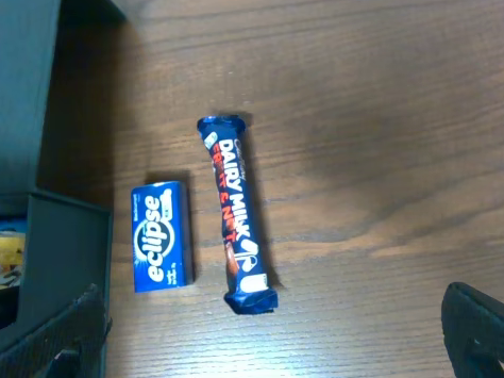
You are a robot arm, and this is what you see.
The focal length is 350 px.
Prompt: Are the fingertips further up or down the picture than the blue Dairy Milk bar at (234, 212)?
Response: Down

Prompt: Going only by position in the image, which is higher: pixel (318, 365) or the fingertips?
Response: The fingertips

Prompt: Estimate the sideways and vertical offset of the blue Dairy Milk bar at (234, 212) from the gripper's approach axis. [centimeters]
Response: Left 2.4 cm and down 4.6 cm

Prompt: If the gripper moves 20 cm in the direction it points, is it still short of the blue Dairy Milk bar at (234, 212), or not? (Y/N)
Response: N

